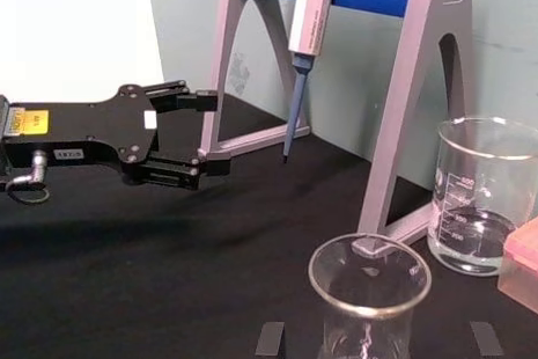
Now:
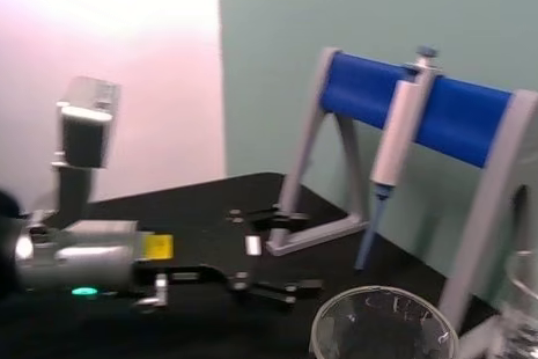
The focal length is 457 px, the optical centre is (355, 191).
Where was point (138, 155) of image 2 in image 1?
[62, 87]
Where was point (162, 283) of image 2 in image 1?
[39, 160]
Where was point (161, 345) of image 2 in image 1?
[70, 250]
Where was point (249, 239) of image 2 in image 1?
[145, 113]
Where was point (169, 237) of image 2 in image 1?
[46, 113]
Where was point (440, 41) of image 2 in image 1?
out of view
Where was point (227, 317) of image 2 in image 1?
[147, 220]
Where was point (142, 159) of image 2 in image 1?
[68, 91]
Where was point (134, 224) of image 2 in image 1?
out of view
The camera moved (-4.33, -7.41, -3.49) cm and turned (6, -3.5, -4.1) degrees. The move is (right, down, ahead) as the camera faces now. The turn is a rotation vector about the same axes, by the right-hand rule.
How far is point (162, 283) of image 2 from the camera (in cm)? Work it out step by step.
Same point in image 1: (39, 160)
Lens distortion: small
With the camera's turn undone = (39, 160) rotated by (-6, 3.5, 4.1) degrees = (81, 188)
Parallax in y = 188 - 283 = -95 px
Pixels from centre = 188 - 191 = -3 px
Depth = (focal length * move down - pixels from centre * move ahead) / parallax = (457 * (-7.41) - (-3) * (-3.49)) / (-95) = (-3386.37 - 10.47) / (-95) = -3396.84 / (-95) = 35.8 cm
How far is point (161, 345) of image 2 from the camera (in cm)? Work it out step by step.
Same point in image 1: (70, 250)
Lens distortion: small
With the camera's turn undone = (70, 250) rotated by (-6, 3.5, 4.1) degrees = (98, 277)
Parallax in y = 277 - 345 = -68 px
Pixels from centre = 277 - 191 = 86 px
Depth = (focal length * move down - pixels from centre * move ahead) / parallax = (457 * (-7.41) - 86 * (-3.49)) / (-68) = (-3386.37 - (-300.14)) / (-68) = -3086.23 / (-68) = 45.4 cm
